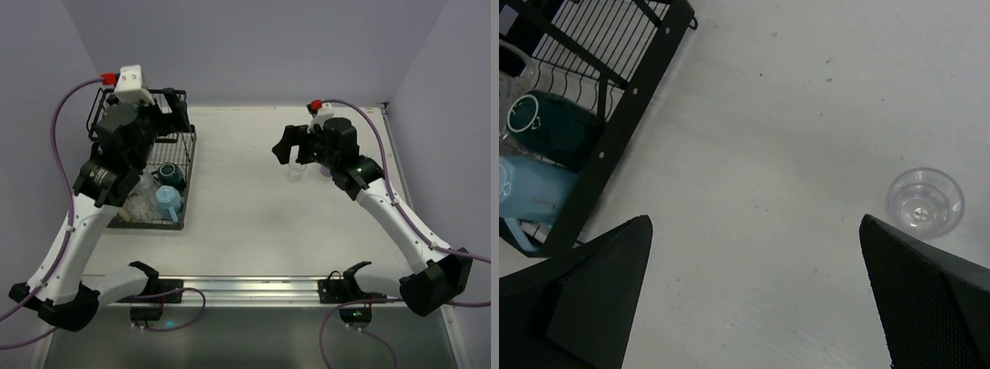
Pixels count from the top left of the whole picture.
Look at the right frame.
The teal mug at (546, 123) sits 35.4 cm from the gripper's fingertips.
